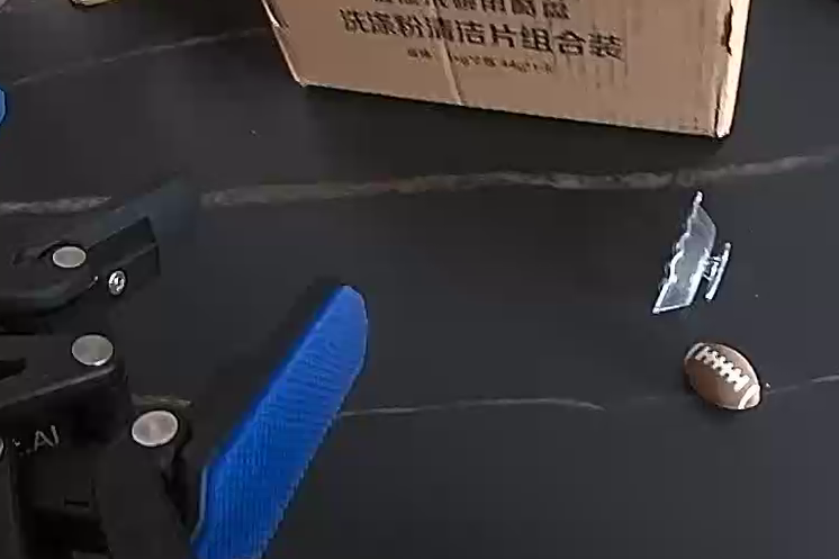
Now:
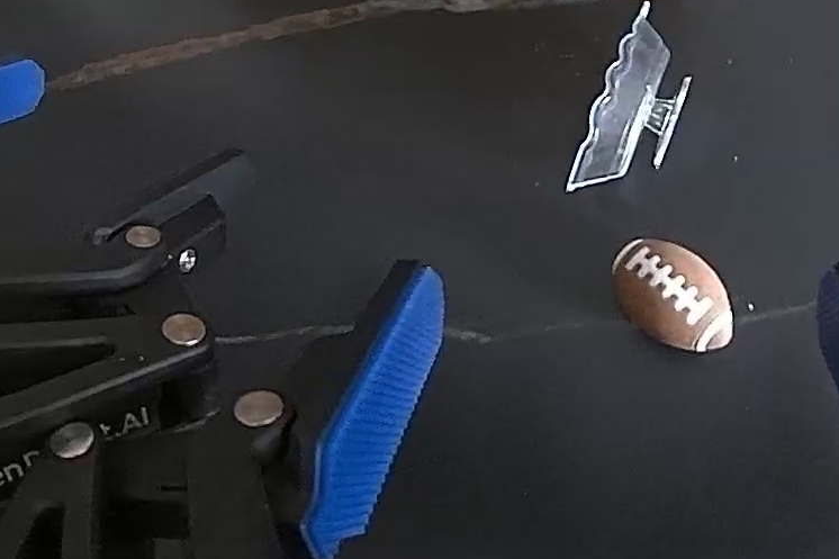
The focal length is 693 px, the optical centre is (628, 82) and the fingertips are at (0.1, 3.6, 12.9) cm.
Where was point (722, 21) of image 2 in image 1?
[747, 206]
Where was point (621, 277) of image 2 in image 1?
[691, 365]
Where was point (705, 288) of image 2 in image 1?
[745, 370]
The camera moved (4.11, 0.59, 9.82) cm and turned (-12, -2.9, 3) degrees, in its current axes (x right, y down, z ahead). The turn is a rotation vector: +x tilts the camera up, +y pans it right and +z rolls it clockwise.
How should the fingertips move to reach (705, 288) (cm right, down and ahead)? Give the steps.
In image 1: (745, 370)
Lens distortion: too large to triangulate
Depth by eye ≈ 14.2 cm
Right of the camera ≈ 1.6 cm
Down from the camera ≈ 4.4 cm
Offset = (right, down, depth) - fingertips = (1.6, 4.4, 14.2) - (0.1, 3.6, 12.9) = (1.5, 0.8, 1.3) cm
Would closing now pinch that exact spot? maybe
